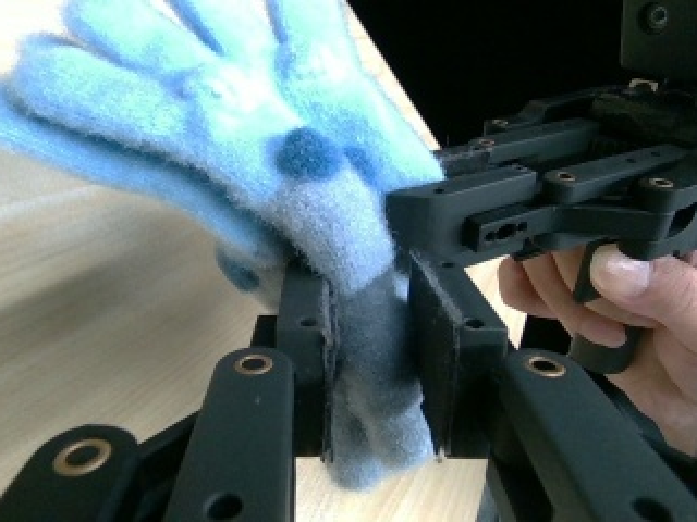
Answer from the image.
estimated depth of the point at [454, 94] - 21.2 inches
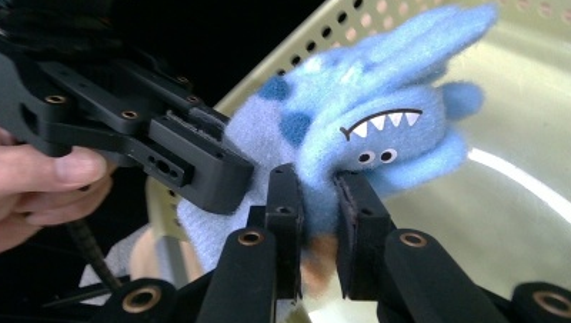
estimated depth of the point at [518, 180] - 7.1 inches
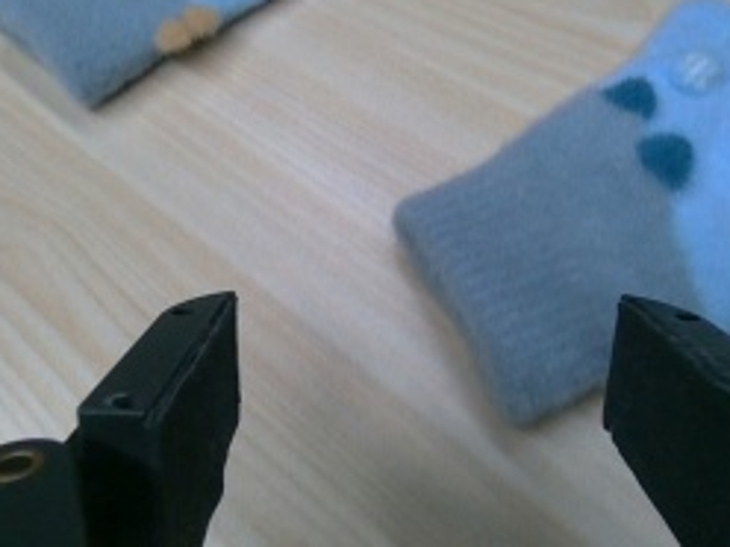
estimated depth of the point at [210, 410] - 3.2 inches
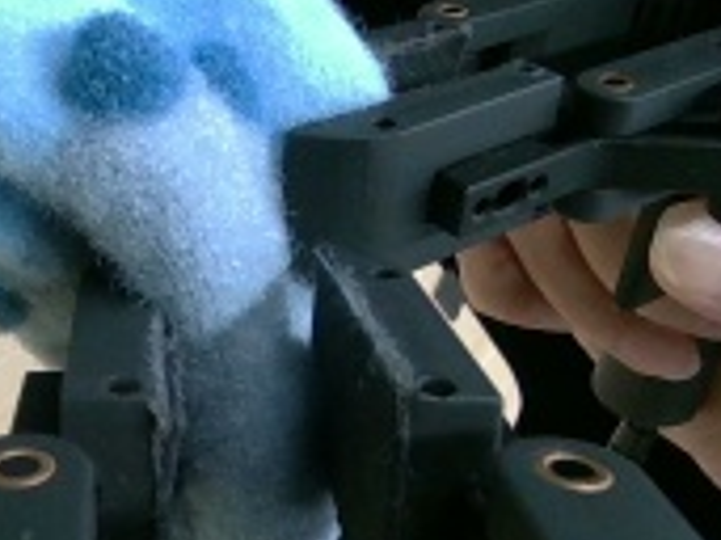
estimated depth of the point at [335, 360] - 3.5 inches
